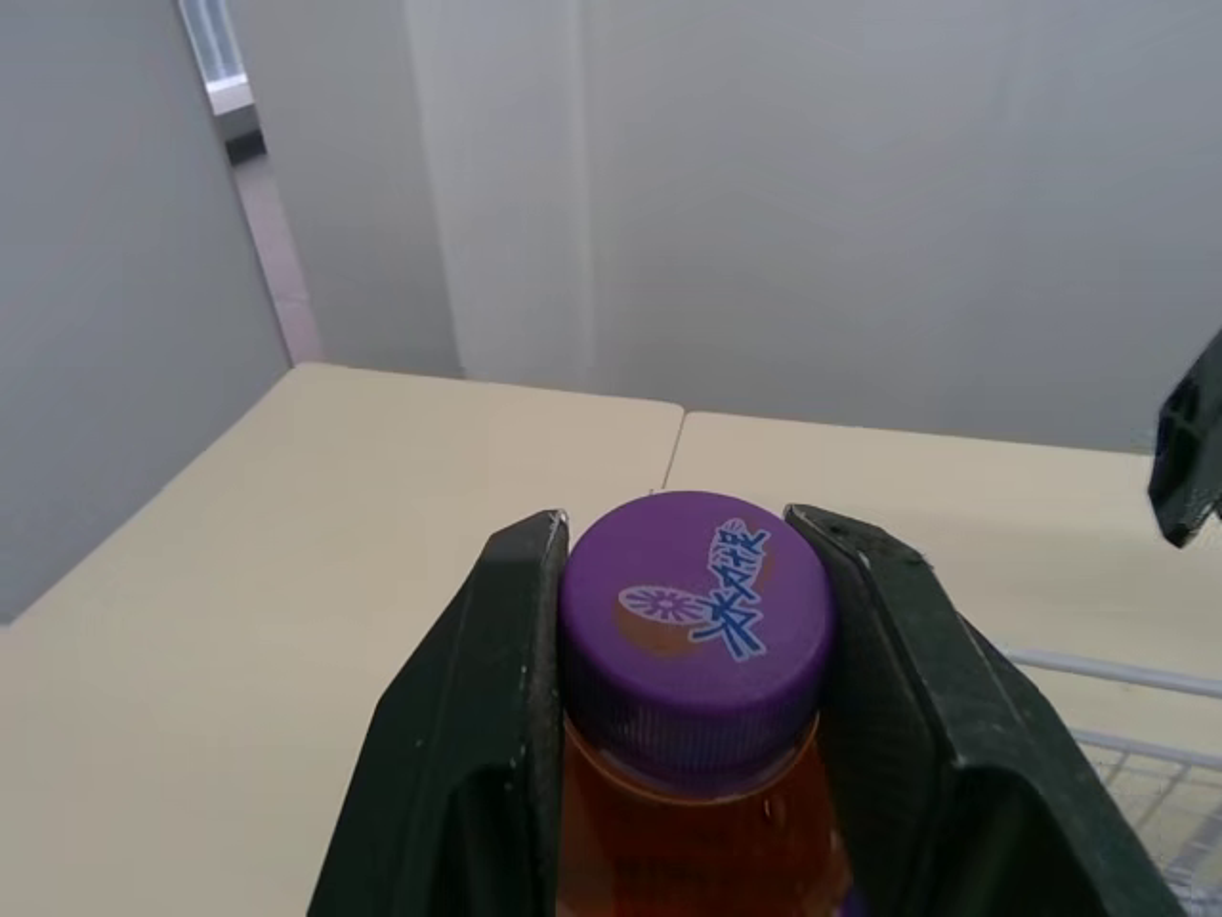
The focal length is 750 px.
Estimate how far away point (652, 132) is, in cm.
82.2
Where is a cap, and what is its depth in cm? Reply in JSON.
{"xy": [697, 619], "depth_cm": 7.6}
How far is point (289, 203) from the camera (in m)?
0.760
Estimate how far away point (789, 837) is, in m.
0.085
